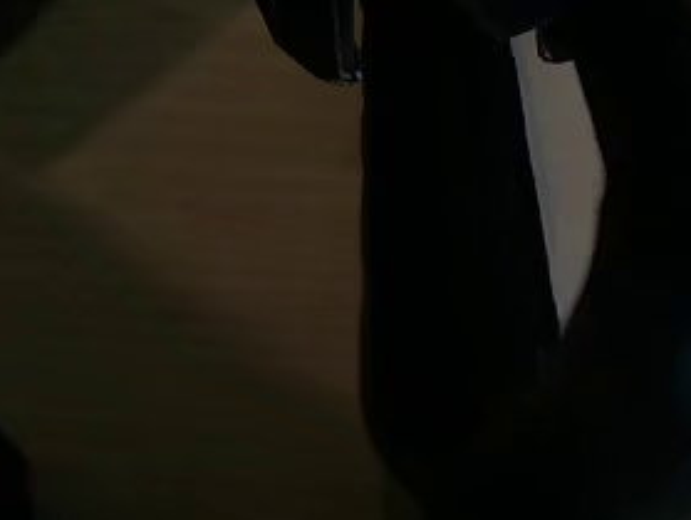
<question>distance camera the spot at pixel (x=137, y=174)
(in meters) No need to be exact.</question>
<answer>Maybe 0.84 meters.</answer>
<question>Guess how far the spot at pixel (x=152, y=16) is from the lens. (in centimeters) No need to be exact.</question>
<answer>77 centimeters.</answer>
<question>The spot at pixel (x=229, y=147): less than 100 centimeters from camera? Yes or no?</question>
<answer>Yes</answer>
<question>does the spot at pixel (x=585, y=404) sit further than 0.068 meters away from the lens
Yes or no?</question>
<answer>No</answer>
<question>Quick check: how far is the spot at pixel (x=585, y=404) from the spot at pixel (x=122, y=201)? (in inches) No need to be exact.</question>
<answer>Estimated: 33 inches.</answer>
